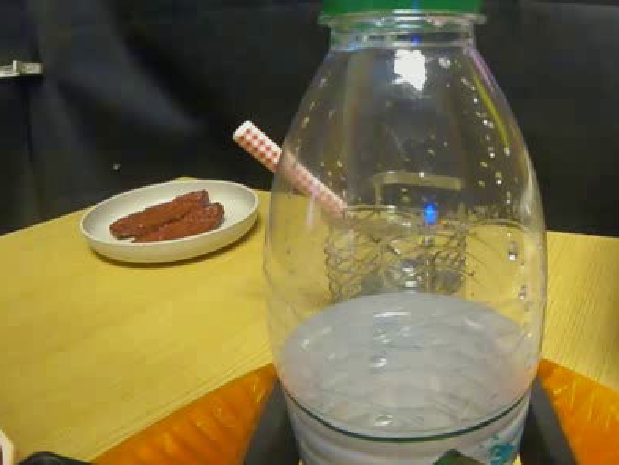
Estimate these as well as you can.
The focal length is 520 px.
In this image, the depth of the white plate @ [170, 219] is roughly 22 inches.
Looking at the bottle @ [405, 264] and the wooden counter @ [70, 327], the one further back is the wooden counter.
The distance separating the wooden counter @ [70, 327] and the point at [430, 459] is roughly 14 inches.
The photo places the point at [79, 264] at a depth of 20 inches.
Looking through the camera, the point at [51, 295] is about 17 inches away.
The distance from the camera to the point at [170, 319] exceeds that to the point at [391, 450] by 11 inches.
